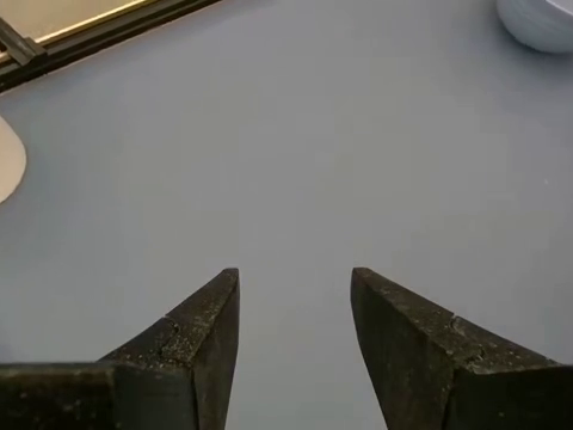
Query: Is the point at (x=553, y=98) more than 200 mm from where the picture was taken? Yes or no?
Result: yes
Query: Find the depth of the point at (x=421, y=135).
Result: approx. 400 mm
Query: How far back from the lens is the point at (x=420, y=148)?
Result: approx. 394 mm
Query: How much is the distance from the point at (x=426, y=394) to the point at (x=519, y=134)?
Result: approx. 428 mm
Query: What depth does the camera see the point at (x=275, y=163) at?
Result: approx. 366 mm
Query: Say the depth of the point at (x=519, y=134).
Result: approx. 418 mm
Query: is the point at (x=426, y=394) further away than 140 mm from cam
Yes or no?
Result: no
